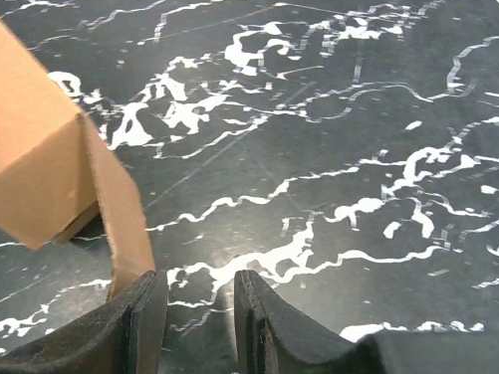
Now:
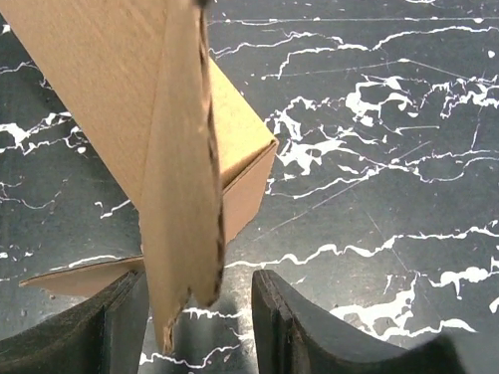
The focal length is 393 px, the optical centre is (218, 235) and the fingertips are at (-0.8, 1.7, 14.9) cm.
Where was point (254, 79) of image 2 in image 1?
[132, 45]
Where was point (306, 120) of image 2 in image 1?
[188, 80]
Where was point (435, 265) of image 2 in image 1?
[329, 201]
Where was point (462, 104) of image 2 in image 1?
[343, 40]
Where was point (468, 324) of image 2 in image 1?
[366, 253]
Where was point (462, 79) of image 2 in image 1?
[339, 14]
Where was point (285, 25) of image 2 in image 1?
out of view
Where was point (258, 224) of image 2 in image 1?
[151, 189]
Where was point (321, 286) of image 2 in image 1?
[220, 240]
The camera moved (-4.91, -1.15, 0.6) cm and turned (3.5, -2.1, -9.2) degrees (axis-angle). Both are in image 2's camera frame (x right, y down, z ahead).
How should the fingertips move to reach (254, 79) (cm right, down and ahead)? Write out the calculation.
In image 1: (132, 45)
Lens distortion: small
With the camera's turn undone = (132, 45) rotated by (-3.5, 2.1, 9.2) degrees = (178, 65)
Shift in x = 178 - 254 = -76 px
Pixels from centre = 178 - 218 = -40 px
Depth = (focal length * move right - pixels from centre * move ahead) / shift = (393 * (-4.91) - (-40) * 0.6) / (-76) = (-1929.63 - (-24)) / (-76) = -1905.63 / (-76) = 25.1 cm
Right of the camera = (x - centre x) * depth / focal length = (254 - 218) * 25.1 / 393 = 2.3 cm
Down from the camera = (y - centre y) * depth / focal length = (79 - 235) * 25.1 / 393 = -10.0 cm
Offset = (right, down, depth) - fingertips = (2.3, -10.0, 25.1) - (-0.8, 1.7, 14.9) = (3.1, -11.7, 10.2) cm
If I closed now, would that point be between the fingertips? no
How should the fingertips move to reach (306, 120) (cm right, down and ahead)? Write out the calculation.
In image 1: (188, 80)
Lens distortion: small
With the camera's turn undone = (188, 80) rotated by (-3.5, 2.1, 9.2) degrees = (226, 106)
Shift in x = 226 - 306 = -80 px
Pixels from centre = 226 - 218 = 8 px
Depth = (focal length * move right - pixels from centre * move ahead) / shift = (393 * (-4.91) - 8 * 0.6) / (-80) = (-1929.63 - 4.8) / (-80) = -1934.43 / (-80) = 24.2 cm
Right of the camera = (x - centre x) * depth / focal length = (306 - 218) * 24.2 / 393 = 5.4 cm
Down from the camera = (y - centre y) * depth / focal length = (120 - 235) * 24.2 / 393 = -7.1 cm
Offset = (right, down, depth) - fingertips = (5.4, -7.1, 24.2) - (-0.8, 1.7, 14.9) = (6.2, -8.8, 9.3) cm
If I closed now, would that point be between the fingertips? no
